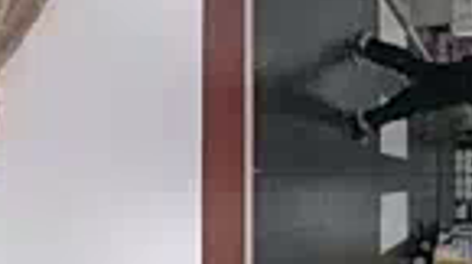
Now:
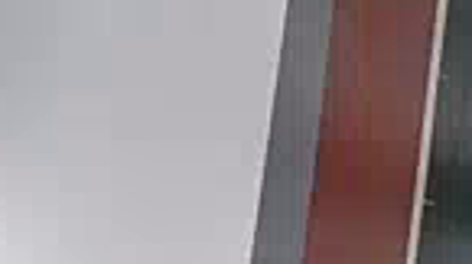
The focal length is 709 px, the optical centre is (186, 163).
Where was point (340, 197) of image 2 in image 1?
hidden
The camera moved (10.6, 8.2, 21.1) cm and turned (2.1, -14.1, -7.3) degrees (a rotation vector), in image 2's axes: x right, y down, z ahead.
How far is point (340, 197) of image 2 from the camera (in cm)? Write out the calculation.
Same point in image 1: hidden, so can't triangulate
Depth ≈ 226.8 cm
